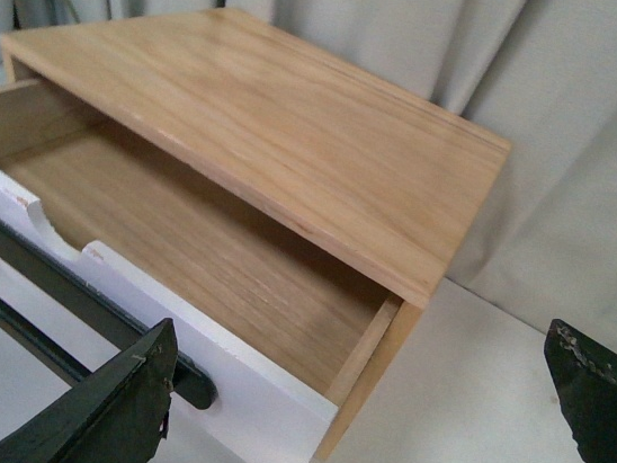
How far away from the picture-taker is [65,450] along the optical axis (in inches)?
2.60

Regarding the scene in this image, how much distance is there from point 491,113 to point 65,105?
15.25 inches

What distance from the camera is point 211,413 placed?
22.1cm

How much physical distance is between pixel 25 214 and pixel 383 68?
0.366 m

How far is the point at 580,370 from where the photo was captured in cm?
8.4

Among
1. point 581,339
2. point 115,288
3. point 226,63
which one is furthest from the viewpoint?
point 226,63

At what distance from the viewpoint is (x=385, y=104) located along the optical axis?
1.368 feet

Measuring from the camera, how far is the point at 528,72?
0.402m

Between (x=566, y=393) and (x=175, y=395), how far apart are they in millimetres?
190

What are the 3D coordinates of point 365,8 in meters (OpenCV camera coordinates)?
(0.058, -0.226, 0.450)

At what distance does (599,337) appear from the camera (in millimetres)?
501

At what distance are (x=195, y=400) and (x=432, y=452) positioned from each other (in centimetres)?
27.0

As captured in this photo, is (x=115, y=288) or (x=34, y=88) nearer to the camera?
(x=115, y=288)

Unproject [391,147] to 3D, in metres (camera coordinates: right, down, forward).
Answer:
(0.065, -0.067, 0.352)

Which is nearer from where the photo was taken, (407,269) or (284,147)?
(407,269)

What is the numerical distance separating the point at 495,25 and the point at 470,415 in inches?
14.31

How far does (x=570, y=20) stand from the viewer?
0.366 m

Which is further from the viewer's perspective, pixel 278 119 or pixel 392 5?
pixel 392 5

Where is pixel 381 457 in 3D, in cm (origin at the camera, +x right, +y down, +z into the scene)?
(6.2, 19.2, 37.8)

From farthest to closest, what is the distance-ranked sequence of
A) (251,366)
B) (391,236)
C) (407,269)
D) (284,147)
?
(284,147) > (391,236) > (407,269) > (251,366)

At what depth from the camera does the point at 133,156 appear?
0.390 metres

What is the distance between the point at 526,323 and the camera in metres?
0.548

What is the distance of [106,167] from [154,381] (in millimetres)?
324
